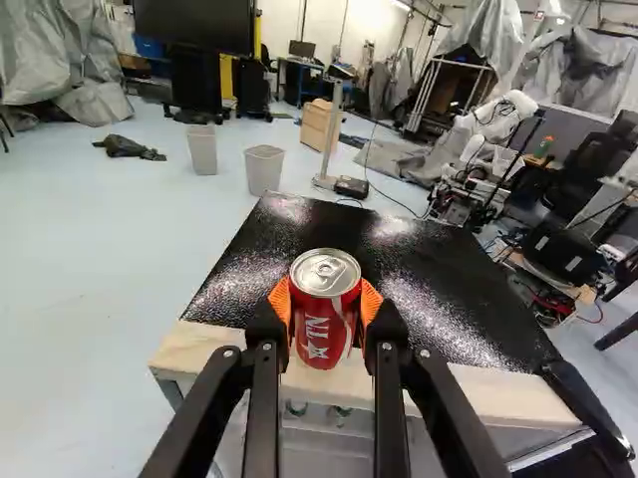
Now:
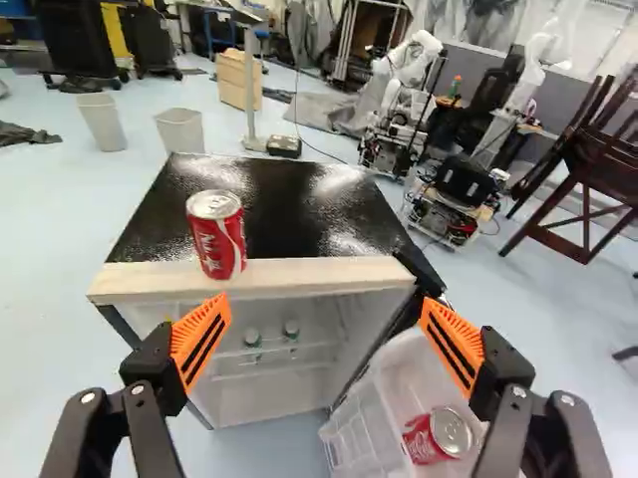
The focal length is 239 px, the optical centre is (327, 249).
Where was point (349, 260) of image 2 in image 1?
[481, 375]
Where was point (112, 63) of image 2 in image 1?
[219, 102]
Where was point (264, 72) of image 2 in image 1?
[343, 120]
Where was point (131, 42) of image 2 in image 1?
[237, 87]
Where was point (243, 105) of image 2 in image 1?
[320, 147]
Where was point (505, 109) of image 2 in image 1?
[618, 178]
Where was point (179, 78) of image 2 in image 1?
[270, 120]
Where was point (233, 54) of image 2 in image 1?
[321, 103]
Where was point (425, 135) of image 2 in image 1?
[507, 193]
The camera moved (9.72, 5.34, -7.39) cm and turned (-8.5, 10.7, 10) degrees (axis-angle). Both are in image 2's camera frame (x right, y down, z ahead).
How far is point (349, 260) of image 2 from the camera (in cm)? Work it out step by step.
Match in image 1: (481, 375)
Lens distortion: small
Corrected for the turn = (481, 375) rotated by (8.5, -10.7, -10) degrees = (431, 303)
Shift in x = 431 − 349 = 82 px
Pixels from centre = 431 − 327 = 104 px
Depth = (focal length × move right − pixels from centre × move ahead) / shift = (239 × 9.72 − 104 × (-7.39)) / 82 = (2323.08 − (-768.56)) / 82 = 3091.64 / 82 = 37.7 cm
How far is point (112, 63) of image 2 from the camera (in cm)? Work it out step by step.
Match in image 1: (219, 102)
Lens distortion: too large to triangulate
Depth ≈ 296.1 cm
